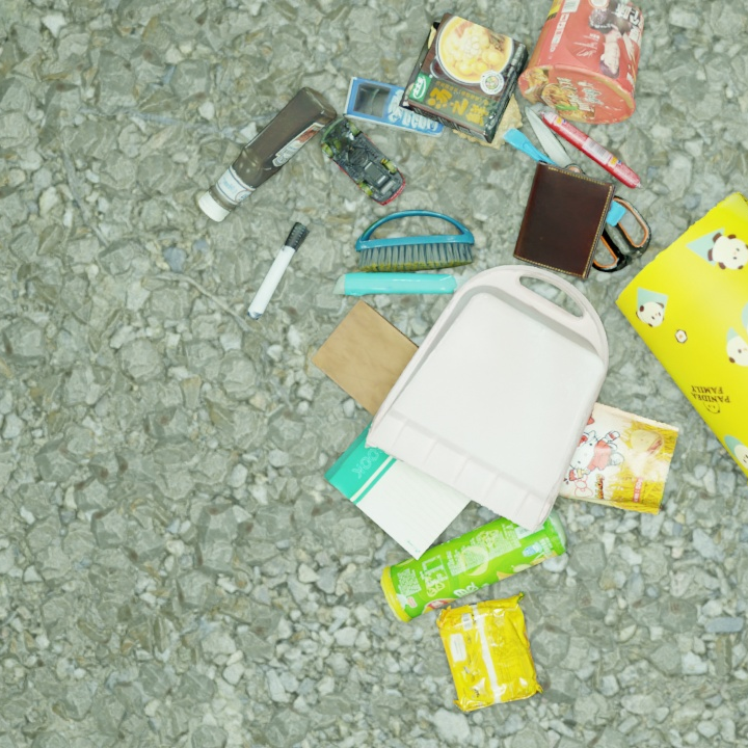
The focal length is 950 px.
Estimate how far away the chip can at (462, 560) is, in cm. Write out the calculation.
Edges: (385, 598), (561, 521)
Actual size across the line of sight ≈ 22.8 cm
Size in pixels = sqrt((561 - 385)^2 + (598 - 521)^2) = 192 px
Depth = focal length * actual size / size in pixels = 950 * 22.8 / 192 = 112.8 cm
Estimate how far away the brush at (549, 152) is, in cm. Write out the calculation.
Edges: (455, 130), (615, 225)
Actual size across the line of sight ≈ 22.1 cm
Size in pixels = sqrt((615 - 455)^2 + (225 - 130)^2) = 186 px
Depth = focal length * actual size / size in pixels = 950 * 22.1 / 186 = 112.9 cm
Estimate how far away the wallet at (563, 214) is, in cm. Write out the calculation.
Edges: (579, 173), (551, 270)
Actual size across the line of sight ≈ 11.9 cm
Size in pixels = sqrt((579 - 551)^2 + (270 - 173)^2) = 101 px
Depth = focal length * actual size / size in pixels = 950 * 11.9 / 101 = 111.9 cm
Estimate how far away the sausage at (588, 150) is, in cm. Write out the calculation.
Edges: (538, 108), (640, 186)
Actual size across the line of sight ≈ 15.3 cm
Size in pixels = sqrt((640 - 538)^2 + (186 - 108)^2) = 128 px
Depth = focal length * actual size / size in pixels = 950 * 15.3 / 128 = 113.6 cm
